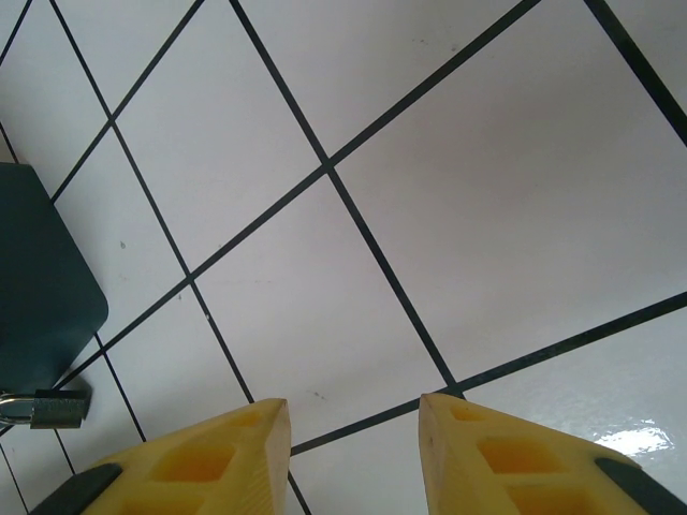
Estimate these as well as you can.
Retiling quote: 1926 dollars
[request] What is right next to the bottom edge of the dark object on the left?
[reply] A padlock
[request] Is it point [48, 132] or point [312, 277] that's farther from the camera?
[reply] point [48, 132]
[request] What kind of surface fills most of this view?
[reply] White tiles with dark grout lines
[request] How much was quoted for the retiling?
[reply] The retiling was quoted at 1926 dollars.
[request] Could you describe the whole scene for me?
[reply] The view shows a surface of pale tiles separated by dark lines, with a bright reflection towards the lower right. A dark, round-cornered object with a padlock by it is at the left edge. Two yellow gripper fingers reach in from the bottom.
[request] What's the depth to point [317, 136] in m? Digits only.
[reply] 0.171
[request] What is the distance between the camera and the point at [38, 274] in m? Digits only.
[reply] 0.235
